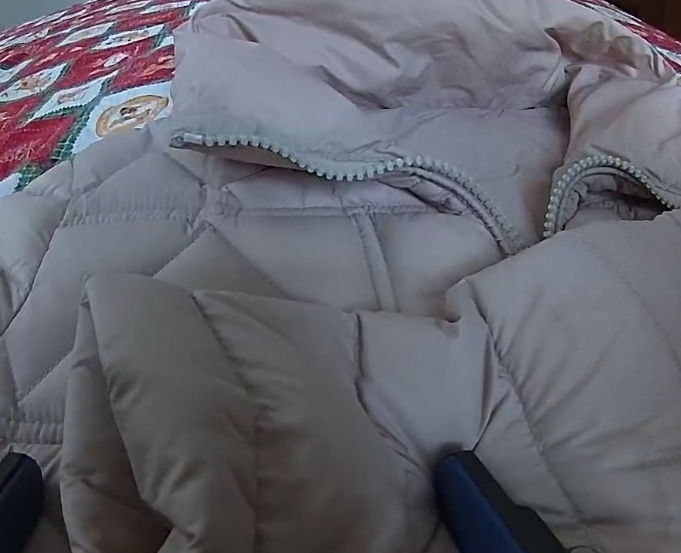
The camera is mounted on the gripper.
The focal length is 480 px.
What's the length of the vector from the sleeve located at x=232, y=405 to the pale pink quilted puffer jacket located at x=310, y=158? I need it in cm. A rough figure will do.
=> 9 centimetres
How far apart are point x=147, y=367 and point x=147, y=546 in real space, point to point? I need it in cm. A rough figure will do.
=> 3 centimetres
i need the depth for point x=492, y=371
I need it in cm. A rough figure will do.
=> 11 centimetres
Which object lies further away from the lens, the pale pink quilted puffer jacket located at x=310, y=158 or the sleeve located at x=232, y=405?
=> The pale pink quilted puffer jacket
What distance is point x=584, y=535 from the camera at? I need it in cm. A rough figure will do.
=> 8 centimetres
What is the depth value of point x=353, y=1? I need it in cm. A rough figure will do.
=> 20 centimetres
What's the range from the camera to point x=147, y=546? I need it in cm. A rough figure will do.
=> 7 centimetres
